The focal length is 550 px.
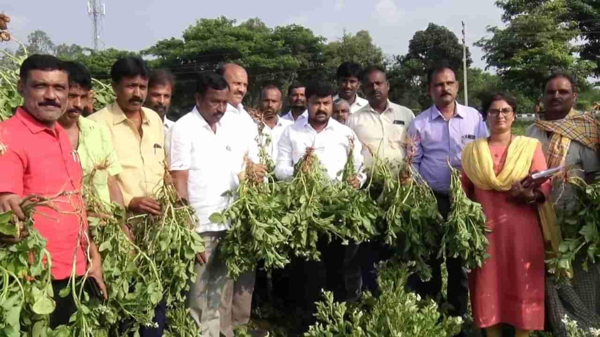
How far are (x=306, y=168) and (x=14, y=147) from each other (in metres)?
2.07

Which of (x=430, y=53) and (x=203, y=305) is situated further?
(x=430, y=53)

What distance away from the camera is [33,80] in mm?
2959

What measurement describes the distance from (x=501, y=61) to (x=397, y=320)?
29.9 m

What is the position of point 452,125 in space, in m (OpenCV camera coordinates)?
(1.32, -0.37, 4.79)

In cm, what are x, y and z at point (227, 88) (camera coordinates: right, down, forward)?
(-55, -61, 418)

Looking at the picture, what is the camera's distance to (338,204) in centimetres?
427

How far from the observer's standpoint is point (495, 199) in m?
4.23

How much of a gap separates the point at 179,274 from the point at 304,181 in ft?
3.82

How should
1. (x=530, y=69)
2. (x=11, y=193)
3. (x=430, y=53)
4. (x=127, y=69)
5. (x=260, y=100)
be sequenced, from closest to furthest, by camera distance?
(x=11, y=193) → (x=127, y=69) → (x=260, y=100) → (x=530, y=69) → (x=430, y=53)

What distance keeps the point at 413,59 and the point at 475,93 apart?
3232 centimetres

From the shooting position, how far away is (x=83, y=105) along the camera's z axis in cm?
360

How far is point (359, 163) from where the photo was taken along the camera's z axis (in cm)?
473

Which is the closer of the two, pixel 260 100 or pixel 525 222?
pixel 525 222

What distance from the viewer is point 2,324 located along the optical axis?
8.49 feet

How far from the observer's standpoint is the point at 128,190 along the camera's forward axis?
3.89m

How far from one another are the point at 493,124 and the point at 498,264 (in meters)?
1.08

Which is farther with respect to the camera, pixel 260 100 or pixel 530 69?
pixel 530 69

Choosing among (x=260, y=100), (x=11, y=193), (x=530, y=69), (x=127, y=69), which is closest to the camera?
(x=11, y=193)

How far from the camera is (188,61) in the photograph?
38.6 metres

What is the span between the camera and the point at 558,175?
4000 mm

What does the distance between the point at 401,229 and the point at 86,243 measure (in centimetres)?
227

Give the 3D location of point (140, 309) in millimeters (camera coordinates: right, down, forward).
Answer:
(-1004, 892, 3479)
